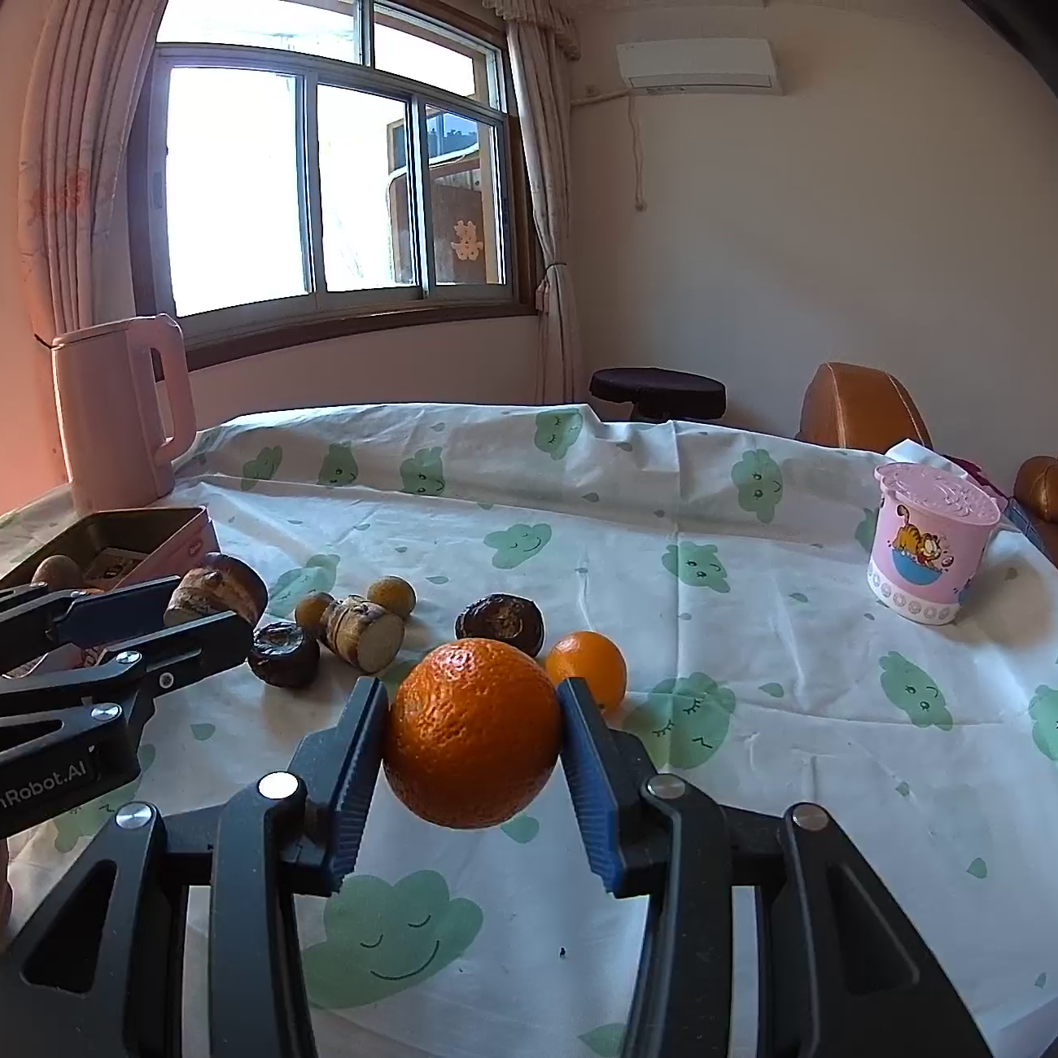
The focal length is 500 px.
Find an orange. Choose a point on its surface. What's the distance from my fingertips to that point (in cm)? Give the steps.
Where the fingertips would meet: pixel (471, 698), depth ~ 12.9 cm
Orange: pixel (472, 732), depth ~ 9.5 cm
Ahead = object depth - fingertip depth = 9.5 - 12.9 = -3.4 cm
Right of the fingertips ~ 0.0 cm
Down from the fingertips ~ -0.2 cm
Distance = sqrt(ahead**2 + right**2 + down**2) = sqrt((-3.4)**2 + 0.0**2 + (-0.2)**2) = 3.4 cm
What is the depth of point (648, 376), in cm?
197.0
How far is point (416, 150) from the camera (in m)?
1.439
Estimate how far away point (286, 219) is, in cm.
123.0
